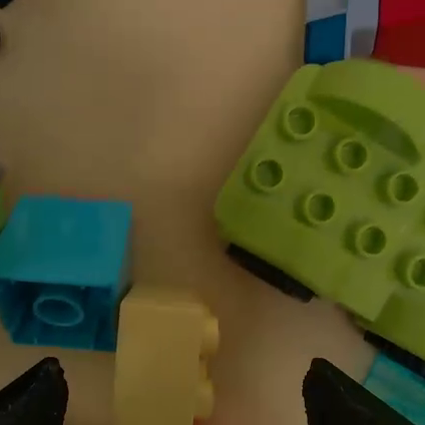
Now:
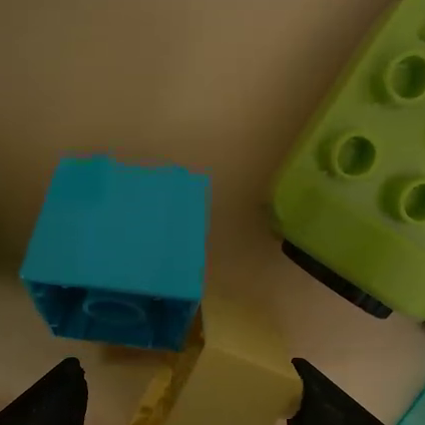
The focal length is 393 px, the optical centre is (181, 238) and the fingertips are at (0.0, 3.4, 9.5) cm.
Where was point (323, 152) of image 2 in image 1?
[246, 173]
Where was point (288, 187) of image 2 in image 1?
[223, 198]
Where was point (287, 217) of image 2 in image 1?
[225, 219]
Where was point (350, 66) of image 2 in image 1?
[263, 117]
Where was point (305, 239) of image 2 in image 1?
[237, 235]
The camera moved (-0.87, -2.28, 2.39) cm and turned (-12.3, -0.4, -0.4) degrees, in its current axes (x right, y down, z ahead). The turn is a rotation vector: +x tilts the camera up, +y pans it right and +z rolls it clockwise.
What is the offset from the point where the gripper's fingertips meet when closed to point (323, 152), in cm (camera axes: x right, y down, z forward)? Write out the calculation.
Same point in image 1: (246, 173)
Lens distortion: small
With the camera's turn undone = (246, 173) rotated by (12.3, 0.4, 0.4) degrees = (254, 82)
Shift in y = 82 - 152 = -70 px
Pixels from centre = 82 - 238 = -156 px
Depth = (focal length * move down - pixels from centre * move ahead) / shift = (393 * (-2.28) - (-156) * 2.39) / (-70) = (-896.04 - (-372.84)) / (-70) = -523.2 / (-70) = 7.5 cm
Right of the camera = (x - centre x) * depth / focal length = (323 - 181) * 7.5 / 393 = 2.7 cm
Down from the camera = (y - centre y) * depth / focal length = (152 - 238) * 7.5 / 393 = -1.6 cm
Offset = (right, down, depth) - fingertips = (2.7, -1.6, 7.5) - (0.0, 3.4, 9.5) = (2.7, -5.0, -2.0) cm
Between the fingers? no
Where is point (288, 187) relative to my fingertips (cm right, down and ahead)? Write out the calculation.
Same point in image 1: (223, 198)
Lens distortion: small
With the camera's turn undone = (223, 198) rotated by (12.3, 0.4, 0.4) degrees = (228, 110)
Shift in y = 110 - 187 = -77 px
Pixels from centre = 110 - 238 = -128 px
Depth = (focal length * move down - pixels from centre * move ahead) / shift = (393 * (-2.28) - (-128) * 2.39) / (-77) = (-896.04 - (-305.92)) / (-77) = -590.12 / (-77) = 7.7 cm
Right of the camera = (x - centre x) * depth / focal length = (288 - 181) * 7.7 / 393 = 2.1 cm
Down from the camera = (y - centre y) * depth / focal length = (187 - 238) * 7.7 / 393 = -1.0 cm
Offset = (right, down, depth) - fingertips = (2.1, -1.0, 7.7) - (0.0, 3.4, 9.5) = (2.1, -4.4, -1.8) cm
Between the fingers? no
